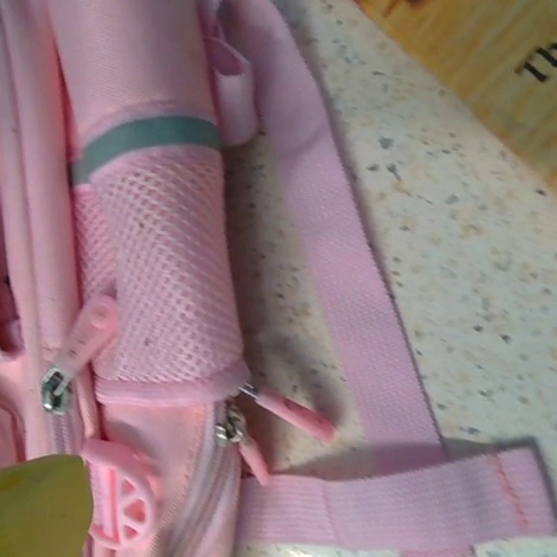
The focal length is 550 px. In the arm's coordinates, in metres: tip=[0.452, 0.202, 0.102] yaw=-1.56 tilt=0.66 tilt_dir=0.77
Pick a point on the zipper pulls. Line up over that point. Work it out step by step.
Zipper pulls: pixel (291, 415)
Spot straight below the gripper: (460, 388)
Gap right in the picture ≈ -0.053 m
Gap up in the picture ≈ -0.011 m
Picture right, in the arm's axes = (cos(yaw), sin(yaw)) = (cos(-1.56), sin(-1.56)) = (0.011, -1.000)
Picture up, in the arm's axes = (-sin(yaw), cos(yaw)) = (1.000, 0.011)
Move = gap right × picture right + gap up × picture up = -0.053 × (0.011, -1.000) + (-0.011) × (1.000, 0.011) = (-0.012, 0.053) m
Target = tip + move = (0.452, 0.202) + (-0.012, 0.053) = (0.440, 0.255) m
Distance to move = √((-0.012)² + 0.053²) = 0.054 m
Lined up before the move (within 0.02 m)? 0.054 ≥ 0.02, so no
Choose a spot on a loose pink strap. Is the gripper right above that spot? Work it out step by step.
Loose pink strap: pixel (352, 314)
Spot straight below the gripper: (460, 388)
Gap right in the picture ≈ -0.035 m
Gap up in the picture ≈ 0.022 m
Picture right, in the arm's axes = (cos(yaw), sin(yaw)) = (cos(-1.56), sin(-1.56)) = (0.011, -1.000)
Picture up, in the arm's axes = (-sin(yaw), cos(yaw)) = (1.000, 0.011)
Move = gap right × picture right + gap up × picture up = -0.035 × (0.011, -1.000) + 0.022 × (1.000, 0.011) = (0.022, 0.035) m
Target = tip + move = (0.452, 0.202) + (0.022, 0.035) = (0.474, 0.237) m
Distance to move = √(0.022² + 0.035²) = 0.041 m
Lined up (within 0.02 m)? 0.041 ≥ 0.02, so no
